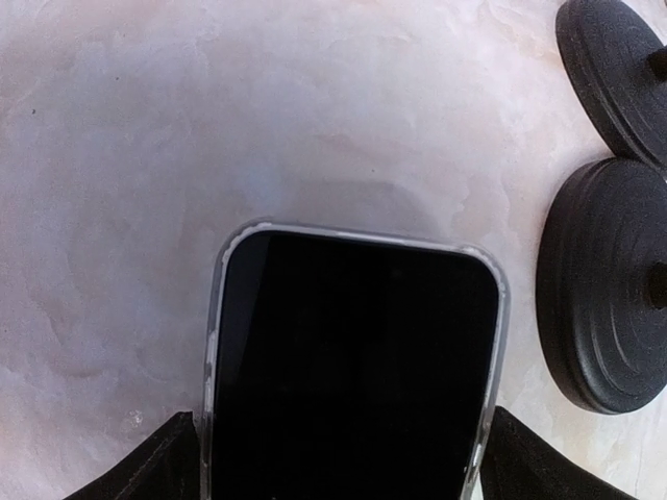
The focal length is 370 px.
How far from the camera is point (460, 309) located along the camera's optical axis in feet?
0.309

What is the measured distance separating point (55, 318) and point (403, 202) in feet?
0.383

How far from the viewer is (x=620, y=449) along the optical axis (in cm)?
12.5

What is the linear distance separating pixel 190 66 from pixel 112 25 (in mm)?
41

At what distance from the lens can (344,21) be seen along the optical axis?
4.54 inches

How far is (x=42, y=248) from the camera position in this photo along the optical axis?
9.2 cm

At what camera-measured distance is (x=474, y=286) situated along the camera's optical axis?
0.095 m

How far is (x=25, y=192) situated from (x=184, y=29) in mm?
78

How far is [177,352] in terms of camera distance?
9.8 centimetres

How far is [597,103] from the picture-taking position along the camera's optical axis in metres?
0.126

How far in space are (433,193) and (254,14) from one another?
0.291ft

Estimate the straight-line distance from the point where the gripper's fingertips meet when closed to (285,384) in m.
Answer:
0.022

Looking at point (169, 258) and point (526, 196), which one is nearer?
point (169, 258)

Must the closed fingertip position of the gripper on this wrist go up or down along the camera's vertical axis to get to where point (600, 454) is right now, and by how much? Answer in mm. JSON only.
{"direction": "down", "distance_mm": 45}

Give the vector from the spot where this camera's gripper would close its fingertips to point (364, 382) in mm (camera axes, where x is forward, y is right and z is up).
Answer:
(-4, 6, 17)

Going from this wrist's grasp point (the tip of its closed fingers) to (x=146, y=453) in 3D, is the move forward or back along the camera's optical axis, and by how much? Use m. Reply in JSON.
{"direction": "back", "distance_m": 0.026}

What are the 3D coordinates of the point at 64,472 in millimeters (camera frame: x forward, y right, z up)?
(85, -93, -76)

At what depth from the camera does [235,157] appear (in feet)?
0.344

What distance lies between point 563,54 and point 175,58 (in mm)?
165

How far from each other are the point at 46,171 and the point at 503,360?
0.552 feet

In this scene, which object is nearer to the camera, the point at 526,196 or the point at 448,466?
the point at 448,466

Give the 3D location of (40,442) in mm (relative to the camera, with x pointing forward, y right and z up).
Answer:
(85, -101, -65)

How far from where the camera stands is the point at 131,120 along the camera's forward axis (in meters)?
0.100

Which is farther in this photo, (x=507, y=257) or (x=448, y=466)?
(x=507, y=257)

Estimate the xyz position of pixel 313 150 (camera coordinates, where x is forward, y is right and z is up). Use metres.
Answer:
(0.109, -0.007, 0.030)
